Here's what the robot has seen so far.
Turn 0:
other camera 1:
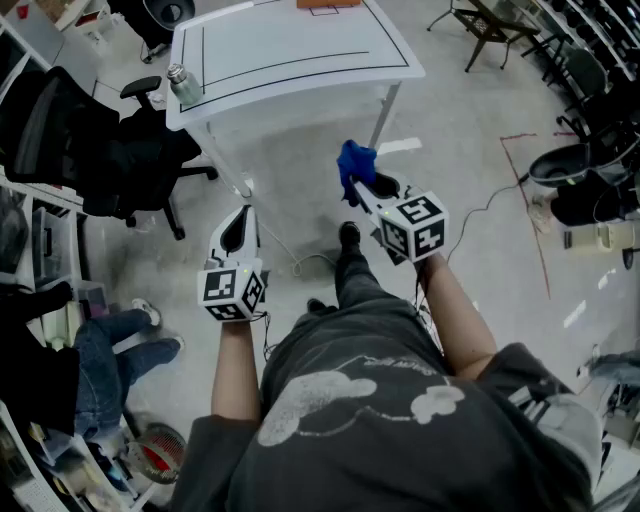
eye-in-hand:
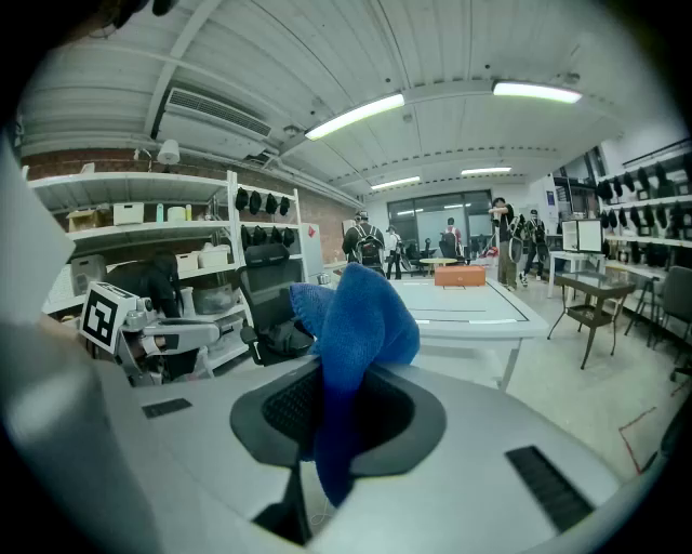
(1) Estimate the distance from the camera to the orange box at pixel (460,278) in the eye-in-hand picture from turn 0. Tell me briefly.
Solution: Maybe 0.69 m.
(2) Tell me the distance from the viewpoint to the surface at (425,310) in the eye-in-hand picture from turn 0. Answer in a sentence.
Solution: The camera is 0.49 m from the surface at (425,310) in the eye-in-hand picture from turn 0.
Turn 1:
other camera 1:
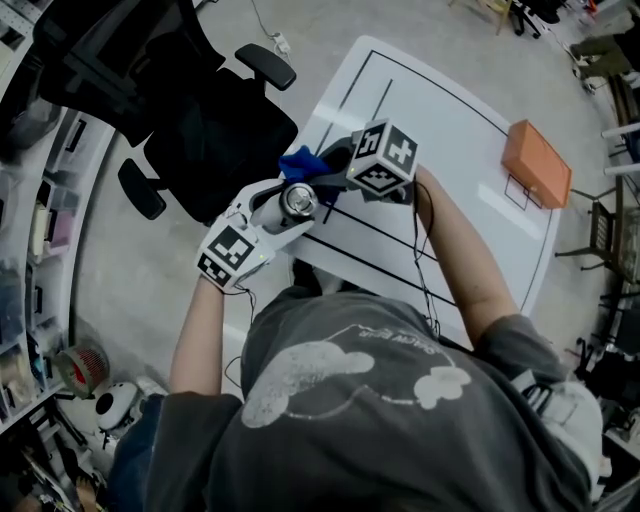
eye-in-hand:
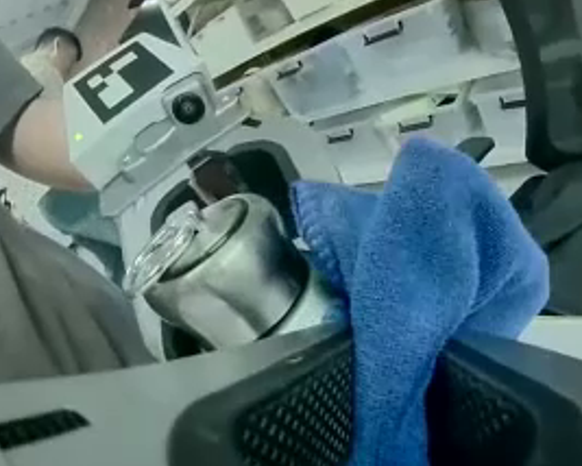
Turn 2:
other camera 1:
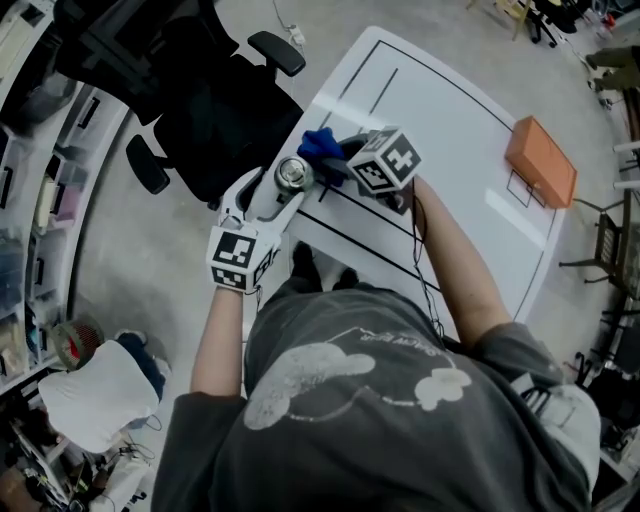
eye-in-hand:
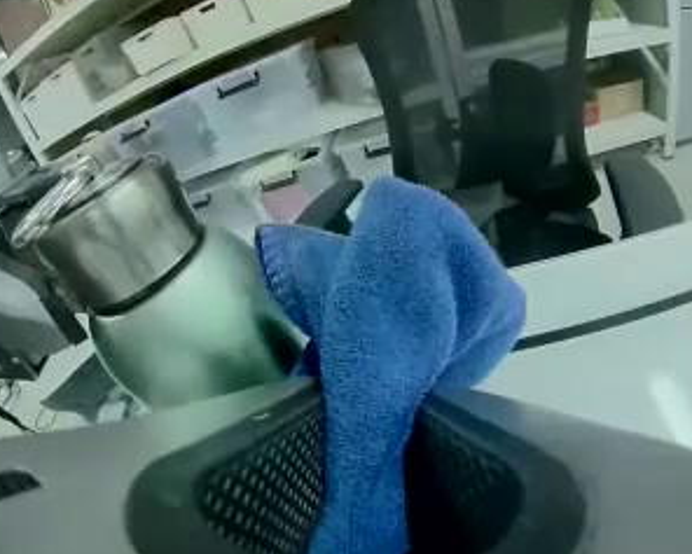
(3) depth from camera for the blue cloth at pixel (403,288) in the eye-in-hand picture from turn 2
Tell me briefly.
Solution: Roughly 0.09 m.
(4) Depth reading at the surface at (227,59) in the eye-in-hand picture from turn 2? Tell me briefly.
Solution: That's 1.41 m.
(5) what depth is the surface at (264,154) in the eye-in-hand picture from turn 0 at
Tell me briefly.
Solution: 1.93 m.
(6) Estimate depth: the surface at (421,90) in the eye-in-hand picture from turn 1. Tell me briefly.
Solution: 1.18 m.
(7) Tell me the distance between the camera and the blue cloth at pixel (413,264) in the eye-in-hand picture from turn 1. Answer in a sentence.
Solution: The camera is 0.08 m from the blue cloth at pixel (413,264) in the eye-in-hand picture from turn 1.
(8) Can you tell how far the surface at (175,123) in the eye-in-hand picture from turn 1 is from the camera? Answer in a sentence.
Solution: The camera is 0.18 m from the surface at (175,123) in the eye-in-hand picture from turn 1.
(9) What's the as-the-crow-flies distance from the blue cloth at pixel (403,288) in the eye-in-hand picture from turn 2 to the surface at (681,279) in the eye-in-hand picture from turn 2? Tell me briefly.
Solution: About 0.16 m.
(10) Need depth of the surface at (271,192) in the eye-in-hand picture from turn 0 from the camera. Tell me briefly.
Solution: That's 1.81 m.
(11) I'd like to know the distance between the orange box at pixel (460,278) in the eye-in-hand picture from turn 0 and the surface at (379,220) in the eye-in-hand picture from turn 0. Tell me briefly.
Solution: Best guess: 4.75 m.
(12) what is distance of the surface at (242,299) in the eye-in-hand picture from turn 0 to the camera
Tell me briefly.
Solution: Maybe 1.53 m.
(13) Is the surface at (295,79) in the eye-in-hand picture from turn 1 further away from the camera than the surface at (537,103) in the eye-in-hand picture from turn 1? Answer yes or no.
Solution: yes
